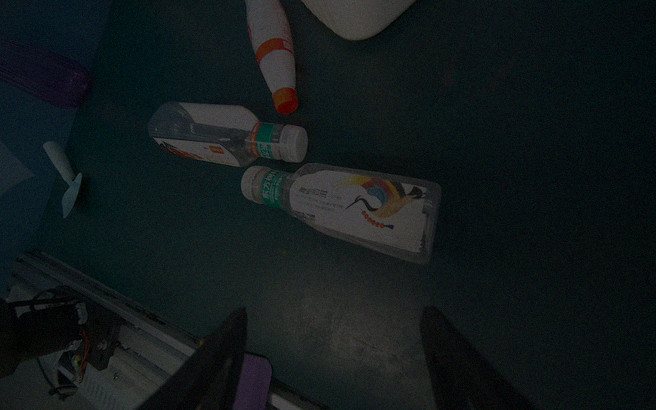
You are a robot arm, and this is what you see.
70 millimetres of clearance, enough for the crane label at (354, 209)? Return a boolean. True
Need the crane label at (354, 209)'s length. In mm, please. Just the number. 118
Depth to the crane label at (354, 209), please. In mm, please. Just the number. 186
